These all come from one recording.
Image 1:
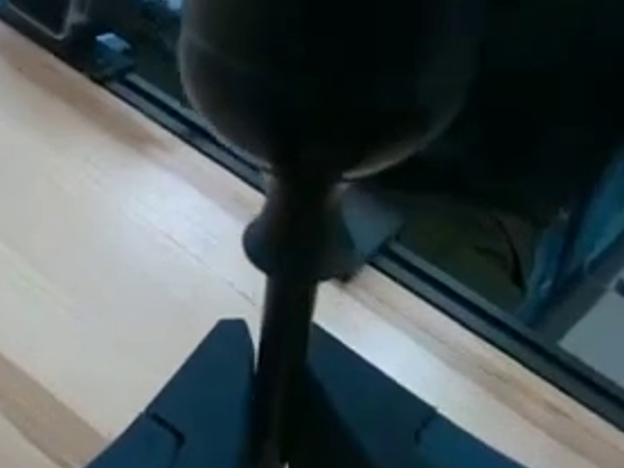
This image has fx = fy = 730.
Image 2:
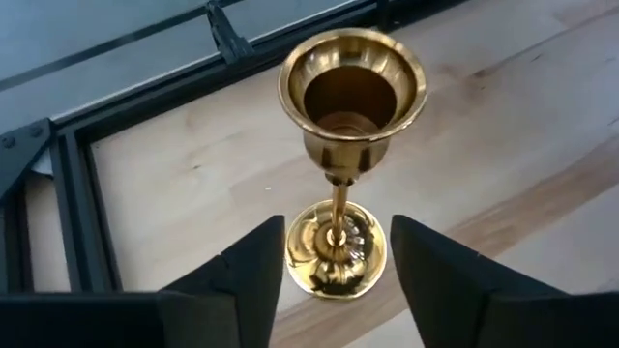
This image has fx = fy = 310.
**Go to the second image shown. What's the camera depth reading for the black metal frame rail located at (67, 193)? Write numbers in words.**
twenty-four centimetres

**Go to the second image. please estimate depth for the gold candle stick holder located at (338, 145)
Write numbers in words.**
seven centimetres

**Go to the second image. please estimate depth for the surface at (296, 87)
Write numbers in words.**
eight centimetres

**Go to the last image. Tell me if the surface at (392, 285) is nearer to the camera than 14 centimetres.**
nope

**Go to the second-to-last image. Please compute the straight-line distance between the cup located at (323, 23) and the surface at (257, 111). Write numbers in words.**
one centimetre

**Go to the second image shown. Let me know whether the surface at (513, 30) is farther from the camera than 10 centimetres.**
yep

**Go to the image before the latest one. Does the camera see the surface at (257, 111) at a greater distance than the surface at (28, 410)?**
nope

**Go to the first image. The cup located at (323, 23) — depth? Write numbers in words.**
seven centimetres

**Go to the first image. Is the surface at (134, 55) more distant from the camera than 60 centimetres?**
nope

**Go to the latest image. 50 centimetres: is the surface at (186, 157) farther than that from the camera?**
nope

